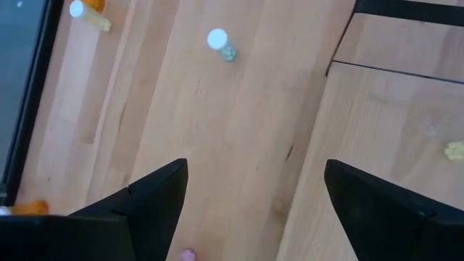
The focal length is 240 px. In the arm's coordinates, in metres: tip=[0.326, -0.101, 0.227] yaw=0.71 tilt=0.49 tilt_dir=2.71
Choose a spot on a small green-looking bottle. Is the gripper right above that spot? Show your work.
Small green-looking bottle: pixel (218, 40)
Where the gripper would land: (277, 160)
Offset right in the image ≈ -0.069 m
Offset up in the image ≈ 0.154 m
Image right, in the arm's axes = (cos(yaw), sin(yaw)) = (cos(0.71), sin(0.71)) = (0.758, 0.652)
Image up, in the arm's axes = (-sin(yaw), cos(yaw)) = (-0.652, 0.758)
Move = offset right × image right + offset up × image up = -0.069 × (0.758, 0.652) + 0.154 × (-0.652, 0.758) = (-0.153, 0.072) m
Goal = tip + move = (0.326, -0.101) + (-0.153, 0.072) = (0.173, -0.029) m
Length of the move = √((-0.153)² + 0.072²) = 0.169 m
Lined up (within 0.02 m)? 0.169 ≥ 0.02, so no
